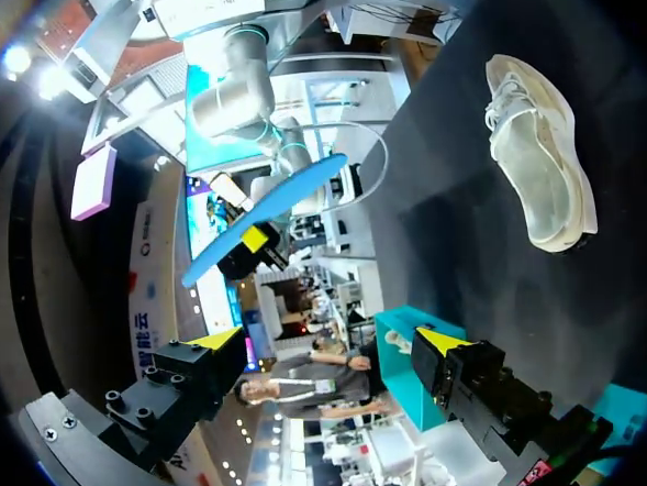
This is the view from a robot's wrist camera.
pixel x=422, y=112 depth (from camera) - 1.6 feet.
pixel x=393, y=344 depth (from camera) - 2.7 feet.
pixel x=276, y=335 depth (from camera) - 21.6 feet.
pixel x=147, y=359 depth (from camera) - 13.3 feet.
